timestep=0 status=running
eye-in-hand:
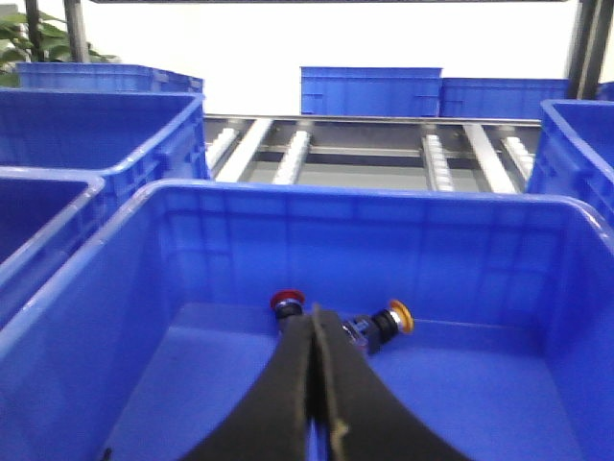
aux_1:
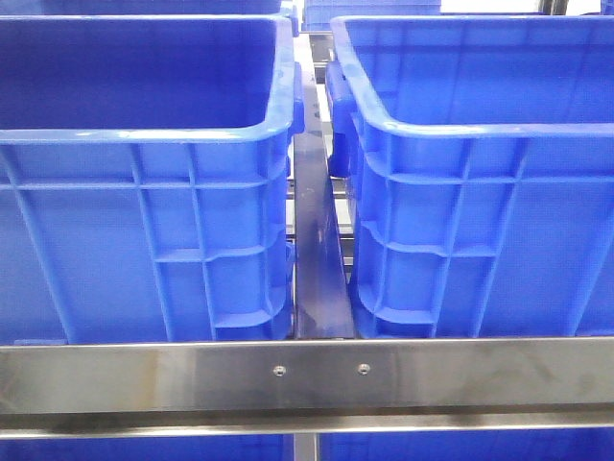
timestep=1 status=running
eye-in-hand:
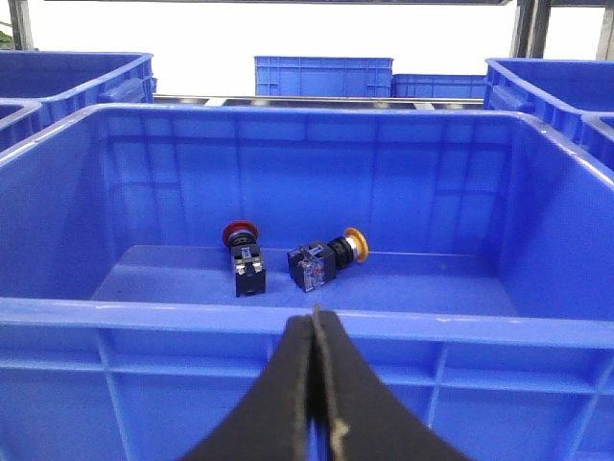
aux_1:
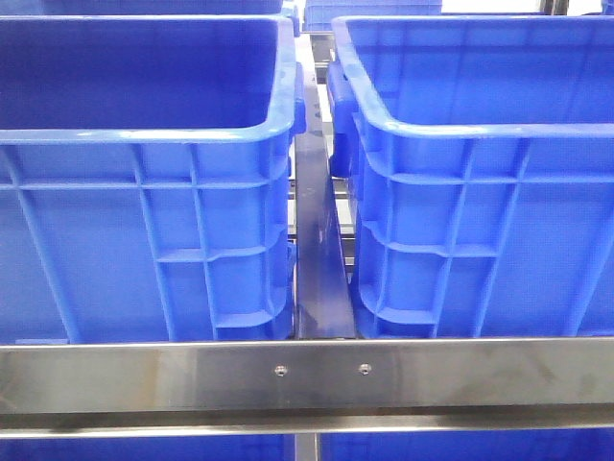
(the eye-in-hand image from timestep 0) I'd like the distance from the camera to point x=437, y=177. 910mm.
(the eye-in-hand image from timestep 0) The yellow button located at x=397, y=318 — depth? 492mm.
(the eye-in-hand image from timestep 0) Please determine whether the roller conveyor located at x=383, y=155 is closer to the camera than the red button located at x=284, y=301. No.
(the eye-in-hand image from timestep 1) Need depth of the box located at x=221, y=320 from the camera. 187mm.
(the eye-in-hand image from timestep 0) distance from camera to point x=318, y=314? 111mm.
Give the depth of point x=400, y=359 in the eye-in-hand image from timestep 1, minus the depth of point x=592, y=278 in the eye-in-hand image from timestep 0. -205mm.
